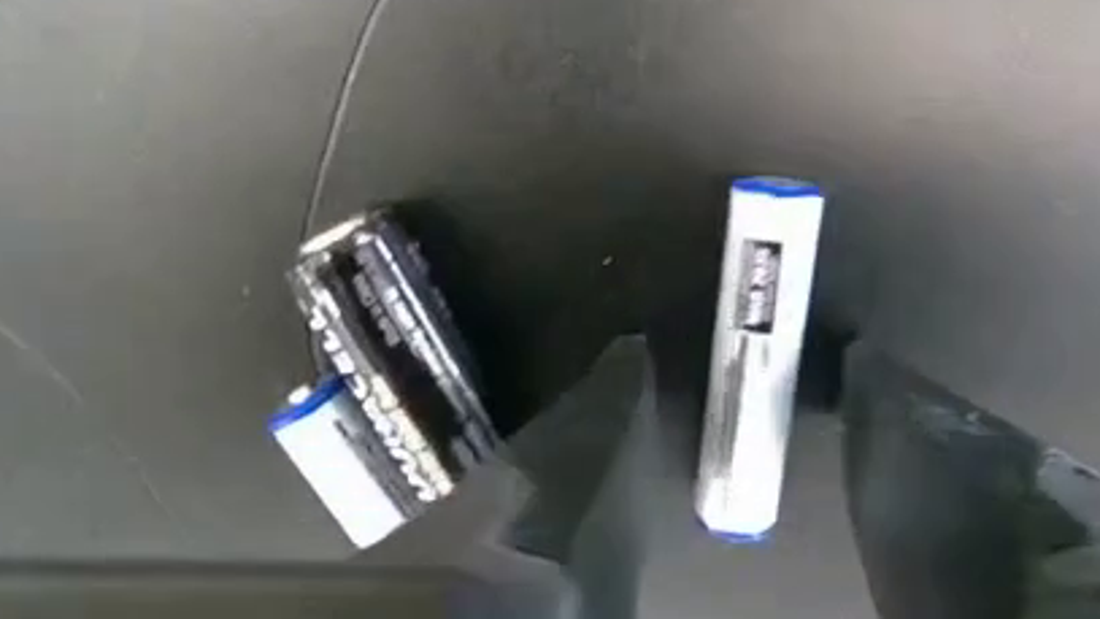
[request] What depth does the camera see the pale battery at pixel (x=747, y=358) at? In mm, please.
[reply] 101 mm
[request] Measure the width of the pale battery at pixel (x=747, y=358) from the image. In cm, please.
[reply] 1.0 cm
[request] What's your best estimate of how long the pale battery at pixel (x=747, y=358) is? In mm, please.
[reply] 44 mm
